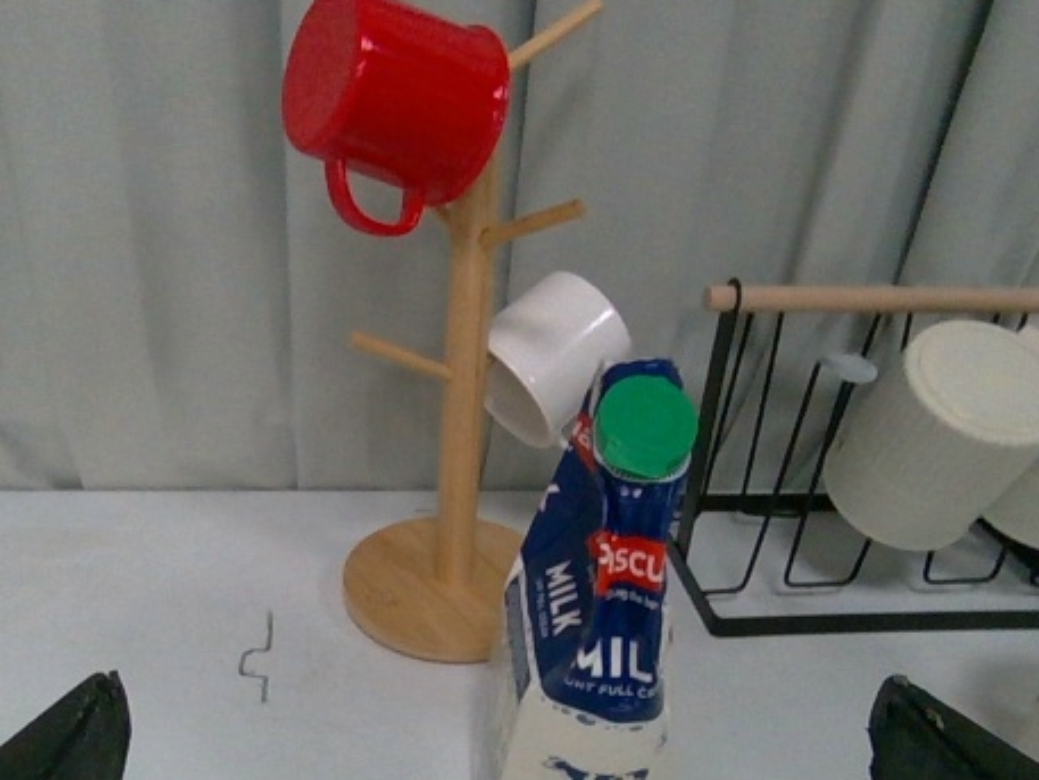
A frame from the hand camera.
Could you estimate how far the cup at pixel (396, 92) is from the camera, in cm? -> Roughly 33.2 cm
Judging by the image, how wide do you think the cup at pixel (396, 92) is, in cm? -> Roughly 8.7 cm
